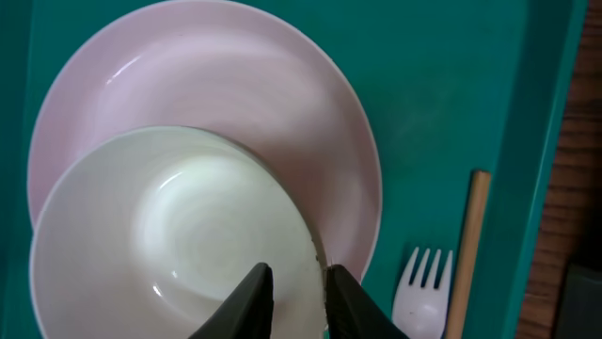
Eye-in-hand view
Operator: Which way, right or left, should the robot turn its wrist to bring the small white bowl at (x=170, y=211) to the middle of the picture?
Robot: left
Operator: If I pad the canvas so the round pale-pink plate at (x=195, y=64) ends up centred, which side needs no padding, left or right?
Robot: right
